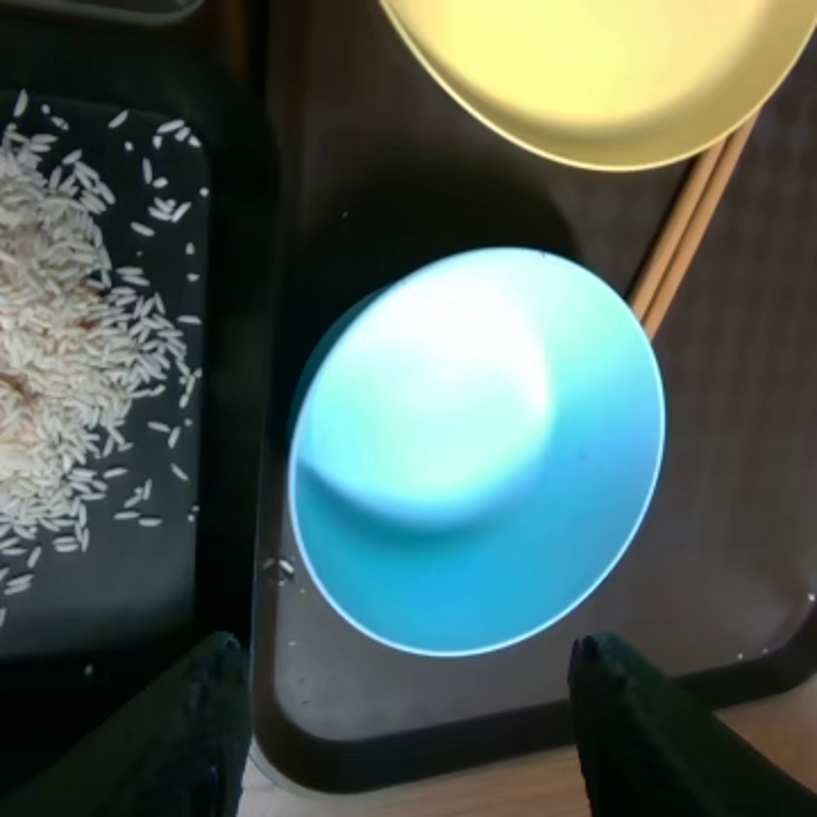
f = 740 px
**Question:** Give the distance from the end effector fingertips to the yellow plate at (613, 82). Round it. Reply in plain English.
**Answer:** The straight-line distance between the gripper tips and the yellow plate at (613, 82) is 22 centimetres.

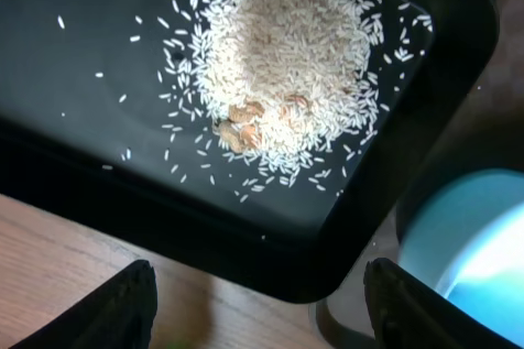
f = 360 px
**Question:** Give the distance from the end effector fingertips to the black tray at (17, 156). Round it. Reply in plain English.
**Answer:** The straight-line distance between the gripper tips and the black tray at (17, 156) is 18 centimetres.

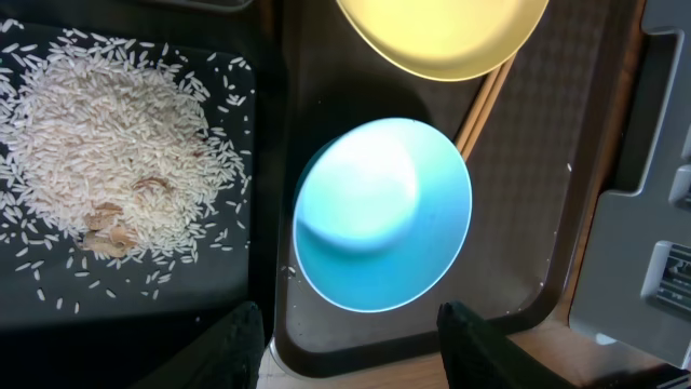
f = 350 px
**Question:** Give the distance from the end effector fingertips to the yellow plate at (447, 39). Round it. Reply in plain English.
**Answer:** The straight-line distance between the gripper tips and the yellow plate at (447, 39) is 22 centimetres.

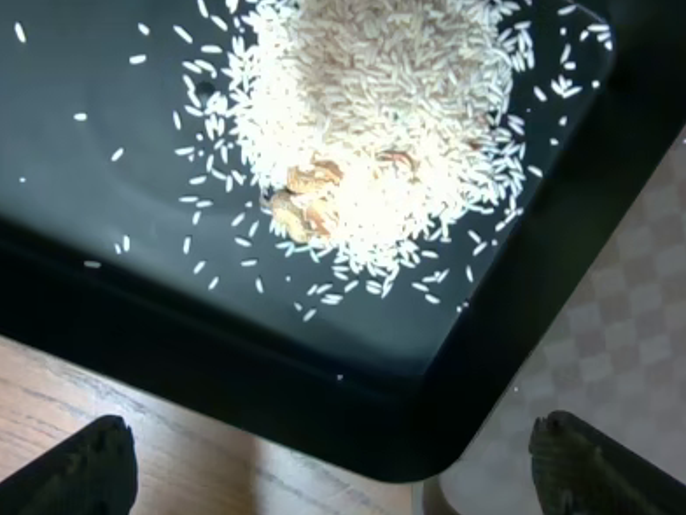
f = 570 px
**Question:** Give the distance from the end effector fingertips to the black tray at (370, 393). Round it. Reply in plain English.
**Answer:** The straight-line distance between the gripper tips and the black tray at (370, 393) is 15 centimetres.

